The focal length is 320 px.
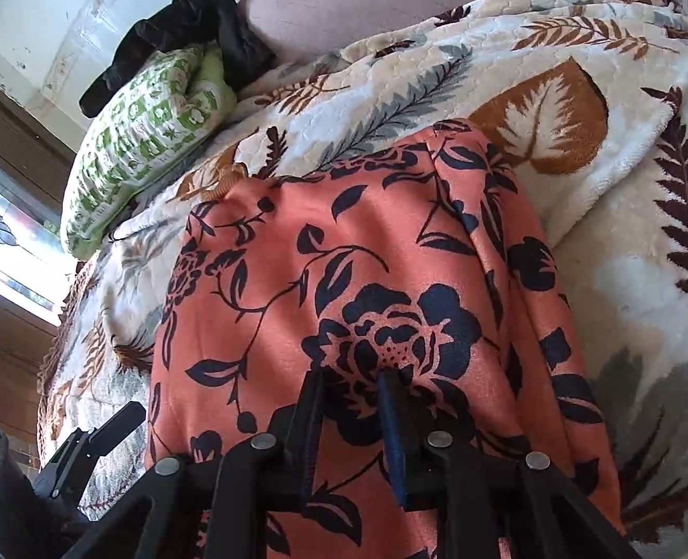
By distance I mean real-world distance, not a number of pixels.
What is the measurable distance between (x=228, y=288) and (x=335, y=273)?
0.069 m

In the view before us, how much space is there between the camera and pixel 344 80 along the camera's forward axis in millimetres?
349

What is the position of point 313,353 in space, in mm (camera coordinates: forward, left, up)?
(127, 12, -29)

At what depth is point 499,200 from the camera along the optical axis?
0.123 m

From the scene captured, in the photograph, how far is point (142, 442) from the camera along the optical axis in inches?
8.68

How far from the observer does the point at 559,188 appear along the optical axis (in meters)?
0.158

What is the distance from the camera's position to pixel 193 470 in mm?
69

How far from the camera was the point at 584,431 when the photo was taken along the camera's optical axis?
0.074 metres

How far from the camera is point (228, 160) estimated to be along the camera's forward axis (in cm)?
37.7

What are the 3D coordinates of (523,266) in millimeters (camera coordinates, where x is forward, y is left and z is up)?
(110, -69, 6)

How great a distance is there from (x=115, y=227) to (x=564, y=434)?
0.740m

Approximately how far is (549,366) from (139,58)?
73.1 cm

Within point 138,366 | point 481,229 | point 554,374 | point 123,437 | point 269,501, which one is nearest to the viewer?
point 269,501

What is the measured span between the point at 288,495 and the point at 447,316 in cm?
7.1

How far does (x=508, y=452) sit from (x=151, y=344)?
0.323 metres

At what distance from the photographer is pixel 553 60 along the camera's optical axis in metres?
0.204

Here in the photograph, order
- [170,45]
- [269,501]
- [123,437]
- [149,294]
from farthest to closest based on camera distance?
[170,45] → [149,294] → [123,437] → [269,501]

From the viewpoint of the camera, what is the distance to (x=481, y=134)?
0.165 m

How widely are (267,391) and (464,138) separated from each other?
6.26 inches

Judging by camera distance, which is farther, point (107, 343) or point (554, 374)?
point (107, 343)

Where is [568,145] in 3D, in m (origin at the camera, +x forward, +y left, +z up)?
(0.166, -0.153, 0.094)

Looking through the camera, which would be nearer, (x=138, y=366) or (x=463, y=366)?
(x=463, y=366)

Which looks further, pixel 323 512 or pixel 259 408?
pixel 259 408
